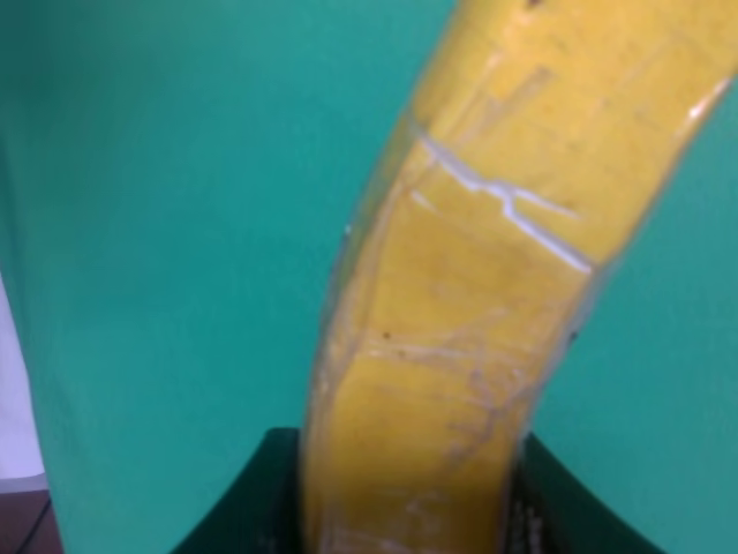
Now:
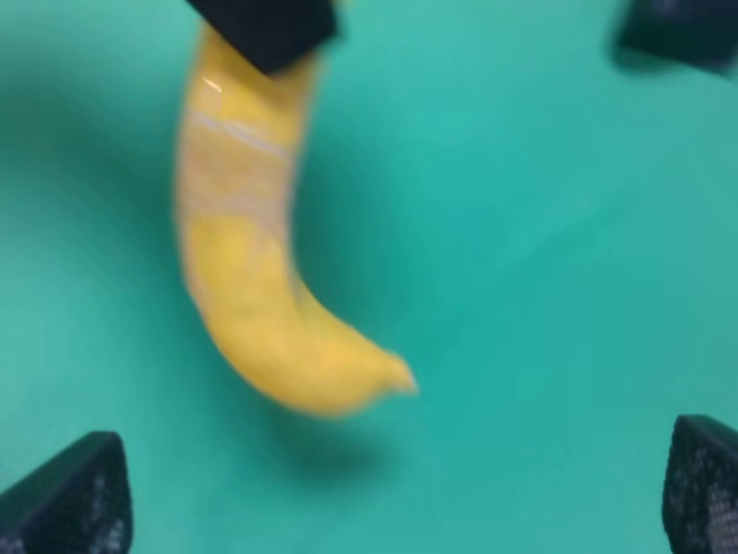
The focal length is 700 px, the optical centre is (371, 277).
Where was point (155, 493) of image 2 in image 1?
[199, 439]
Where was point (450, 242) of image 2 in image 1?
[684, 277]
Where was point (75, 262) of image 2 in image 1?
[185, 133]
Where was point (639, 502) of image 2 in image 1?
out of view
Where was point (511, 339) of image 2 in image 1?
[708, 429]
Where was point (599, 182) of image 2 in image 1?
out of view
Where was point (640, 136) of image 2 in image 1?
out of view
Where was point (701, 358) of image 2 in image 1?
out of view
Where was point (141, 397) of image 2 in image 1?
[216, 327]
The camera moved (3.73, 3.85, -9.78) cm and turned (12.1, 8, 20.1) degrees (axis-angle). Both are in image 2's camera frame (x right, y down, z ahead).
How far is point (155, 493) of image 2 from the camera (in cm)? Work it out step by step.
In image 1: (199, 439)
Lens distortion: small
Without the rotation = (199, 439) rotated by (-12.1, -8, -20.1) degrees = (177, 689)
Parallax in y = 689 - 493 = 196 px
Pixels from centre = 689 - 277 = 412 px
Depth = (focal length * move down - pixels from centre * move ahead) / parallax = (700 * 3.85 - 412 * (-9.78)) / 196 = (2695 - (-4029.36)) / 196 = 6724.36 / 196 = 34.3 cm
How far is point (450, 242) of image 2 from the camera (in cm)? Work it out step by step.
In image 1: (684, 277)
Lens distortion: small
Without the rotation = (684, 277) rotated by (-12.1, -8, -20.1) degrees = (583, 333)
Parallax in x = 583 - 450 = 133 px
Pixels from centre = 583 - 371 = 212 px
Depth = (focal length * move right - pixels from centre * move ahead) / parallax = (700 * 3.73 - 212 * (-9.78)) / 133 = (2611 - (-2073.36)) / 133 = 4684.36 / 133 = 35.2 cm
